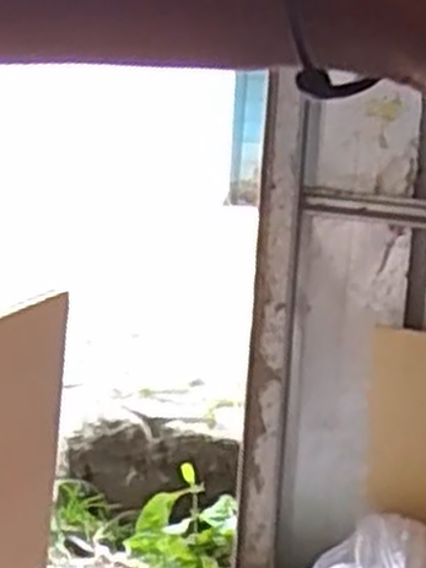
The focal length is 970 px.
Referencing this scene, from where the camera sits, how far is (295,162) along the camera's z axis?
181.1cm

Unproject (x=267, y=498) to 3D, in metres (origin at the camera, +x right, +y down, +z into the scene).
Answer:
(0.099, 0.394, 1.845)

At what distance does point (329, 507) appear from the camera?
5.986ft

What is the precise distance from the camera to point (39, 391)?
0.655m

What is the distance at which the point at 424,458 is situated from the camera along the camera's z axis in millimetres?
1741

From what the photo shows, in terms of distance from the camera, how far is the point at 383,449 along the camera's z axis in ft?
5.893

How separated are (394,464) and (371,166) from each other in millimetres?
539

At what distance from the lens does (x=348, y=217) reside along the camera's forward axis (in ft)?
5.921

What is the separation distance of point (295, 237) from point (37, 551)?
1220mm

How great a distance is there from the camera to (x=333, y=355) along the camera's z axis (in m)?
1.830

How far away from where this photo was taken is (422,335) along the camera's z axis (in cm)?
175.6

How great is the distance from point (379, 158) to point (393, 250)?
0.171m

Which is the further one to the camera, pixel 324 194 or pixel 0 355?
pixel 324 194

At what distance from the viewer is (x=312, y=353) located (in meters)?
1.845

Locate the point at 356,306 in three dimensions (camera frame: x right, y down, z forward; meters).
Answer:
(0.266, 0.039, 1.816)

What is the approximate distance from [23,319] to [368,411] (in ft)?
4.259

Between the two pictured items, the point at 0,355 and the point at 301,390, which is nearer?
the point at 0,355

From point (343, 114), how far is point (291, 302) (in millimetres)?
366

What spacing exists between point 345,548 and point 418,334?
39.1cm

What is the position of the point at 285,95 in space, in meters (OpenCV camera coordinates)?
(0.134, -0.350, 1.776)
